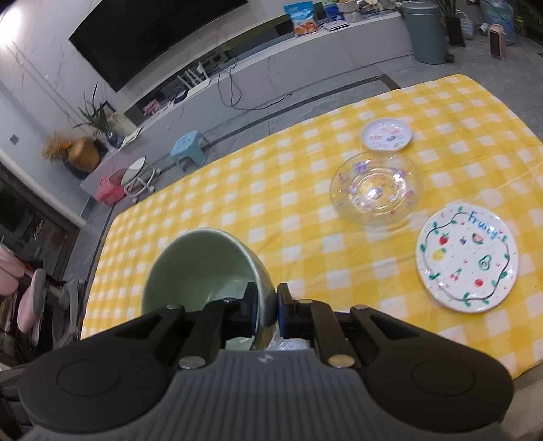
- Estimate depth: point [96, 101]. No need to be exact. Say it as you would aloud.
- sixty-three inches
- Estimate depth: point [231, 128]. No need to be exact. Say it as you would aloud.
- sixty-three inches
- Estimate depth: point [213, 206]. No need to be exact. Say it as you would aloud.
- twenty-one inches
- Estimate depth: point [88, 117]. No need to be exact. Say it as you would aloud.
- sixty-four inches
- Estimate depth: point [373, 161]. No need to be exact. Say it as you would aloud.
- fifteen inches
- Estimate depth: point [342, 38]. No need to be exact. Say it as you would aloud.
- forty-seven inches
- Looking at this photo, what's the depth of point [330, 117]? No need to be exact. Say it as you would aloud.
- twenty inches
- Could you tell me how far apart point [88, 117] and point [96, 101] really are? No need to be exact. Say it as you would aloud.
- six inches
